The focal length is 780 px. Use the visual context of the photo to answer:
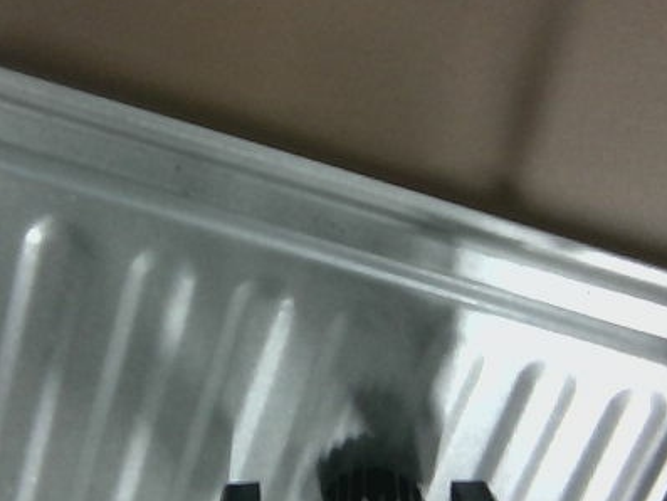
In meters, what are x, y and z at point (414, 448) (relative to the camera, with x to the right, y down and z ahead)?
(0.016, 0.040, 0.160)

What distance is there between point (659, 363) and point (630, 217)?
31 mm

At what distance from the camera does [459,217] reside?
0.145m

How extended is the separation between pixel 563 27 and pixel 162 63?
0.070 m

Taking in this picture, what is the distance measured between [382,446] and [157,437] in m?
0.046

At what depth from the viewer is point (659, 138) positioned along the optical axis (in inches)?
5.71

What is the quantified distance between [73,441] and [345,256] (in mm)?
67

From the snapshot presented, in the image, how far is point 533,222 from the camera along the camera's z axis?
149 millimetres

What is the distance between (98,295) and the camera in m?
0.147

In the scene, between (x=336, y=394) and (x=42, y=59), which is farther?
(x=336, y=394)

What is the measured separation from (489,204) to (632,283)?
3.1 centimetres

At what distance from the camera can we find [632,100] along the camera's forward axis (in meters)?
0.142

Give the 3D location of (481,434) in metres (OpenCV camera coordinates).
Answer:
(0.030, 0.037, 0.160)

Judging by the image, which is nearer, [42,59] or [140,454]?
[42,59]

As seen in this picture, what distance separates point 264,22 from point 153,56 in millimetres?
20

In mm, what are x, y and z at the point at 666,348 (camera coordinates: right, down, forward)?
(65, 19, 156)

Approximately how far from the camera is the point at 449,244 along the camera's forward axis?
147 millimetres

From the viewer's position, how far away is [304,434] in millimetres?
158

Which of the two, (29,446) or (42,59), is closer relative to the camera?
(42,59)

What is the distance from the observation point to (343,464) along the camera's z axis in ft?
0.527

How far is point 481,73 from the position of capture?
0.458 feet
